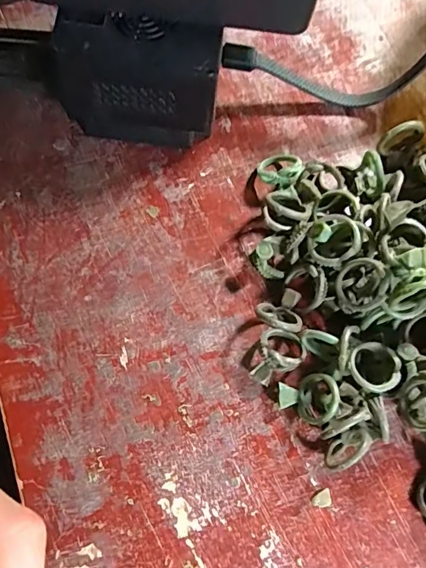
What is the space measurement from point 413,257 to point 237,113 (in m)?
0.13

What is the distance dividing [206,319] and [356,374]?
75 mm

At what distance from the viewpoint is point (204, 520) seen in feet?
0.58

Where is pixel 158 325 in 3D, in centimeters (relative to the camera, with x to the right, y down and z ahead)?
(-2.8, 2.2, 20.9)

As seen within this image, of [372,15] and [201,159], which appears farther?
[372,15]

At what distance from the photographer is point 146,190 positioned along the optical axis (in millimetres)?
238

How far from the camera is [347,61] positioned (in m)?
0.28

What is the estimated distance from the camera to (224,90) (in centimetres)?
26.7

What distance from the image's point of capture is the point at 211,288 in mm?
220

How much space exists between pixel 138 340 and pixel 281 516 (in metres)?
0.11

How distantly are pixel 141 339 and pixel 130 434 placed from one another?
4.7cm

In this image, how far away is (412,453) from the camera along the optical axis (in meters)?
0.20

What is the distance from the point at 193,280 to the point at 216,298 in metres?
0.01

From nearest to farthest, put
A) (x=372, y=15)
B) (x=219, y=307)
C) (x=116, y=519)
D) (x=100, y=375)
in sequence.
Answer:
(x=116, y=519) → (x=100, y=375) → (x=219, y=307) → (x=372, y=15)

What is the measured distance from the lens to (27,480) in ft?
0.57

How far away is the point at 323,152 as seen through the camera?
0.843ft

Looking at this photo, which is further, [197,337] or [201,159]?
[201,159]

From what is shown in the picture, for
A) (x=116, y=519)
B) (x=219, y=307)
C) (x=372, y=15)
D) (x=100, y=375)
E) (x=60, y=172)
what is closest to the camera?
(x=116, y=519)

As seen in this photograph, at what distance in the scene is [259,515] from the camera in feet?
0.59

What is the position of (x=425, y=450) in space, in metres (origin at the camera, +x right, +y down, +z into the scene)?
(0.100, 0.079, 0.199)

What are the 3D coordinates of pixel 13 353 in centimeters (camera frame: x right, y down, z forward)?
(-9.7, 3.4, 19.6)

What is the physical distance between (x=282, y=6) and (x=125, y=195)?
0.11m

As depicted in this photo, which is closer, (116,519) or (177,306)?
(116,519)
